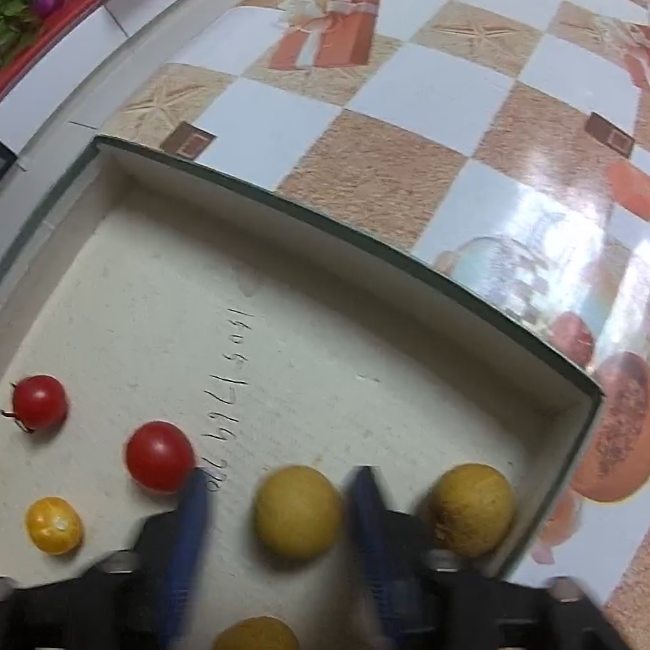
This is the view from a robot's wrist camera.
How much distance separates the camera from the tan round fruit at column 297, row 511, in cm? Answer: about 10.9 cm
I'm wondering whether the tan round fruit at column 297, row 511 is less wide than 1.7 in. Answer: yes
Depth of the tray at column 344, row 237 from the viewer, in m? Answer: about 0.117 m
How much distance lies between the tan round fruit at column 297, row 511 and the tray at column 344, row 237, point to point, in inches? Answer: about 3.0 in
